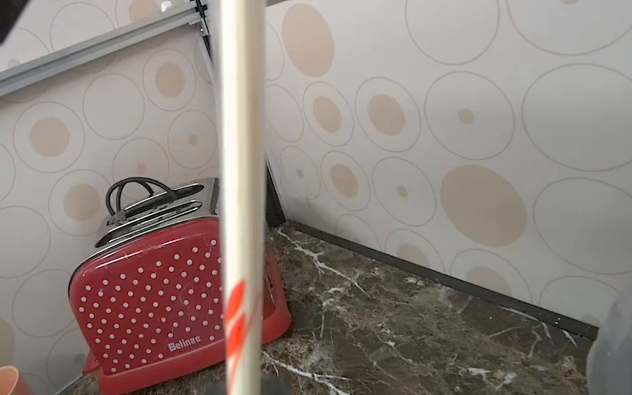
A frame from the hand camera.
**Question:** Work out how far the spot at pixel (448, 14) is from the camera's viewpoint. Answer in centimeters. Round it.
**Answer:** The spot at pixel (448, 14) sits about 48 cm away.

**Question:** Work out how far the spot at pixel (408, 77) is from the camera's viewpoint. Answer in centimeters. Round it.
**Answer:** The spot at pixel (408, 77) sits about 56 cm away.

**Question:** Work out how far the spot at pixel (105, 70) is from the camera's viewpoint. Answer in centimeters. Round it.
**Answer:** The spot at pixel (105, 70) sits about 66 cm away.

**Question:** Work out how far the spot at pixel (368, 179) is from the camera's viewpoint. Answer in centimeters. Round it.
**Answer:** The spot at pixel (368, 179) sits about 70 cm away.

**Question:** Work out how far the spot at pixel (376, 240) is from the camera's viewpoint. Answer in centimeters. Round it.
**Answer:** The spot at pixel (376, 240) sits about 75 cm away.

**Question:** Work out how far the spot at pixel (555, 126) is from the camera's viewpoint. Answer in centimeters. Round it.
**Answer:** The spot at pixel (555, 126) sits about 47 cm away.

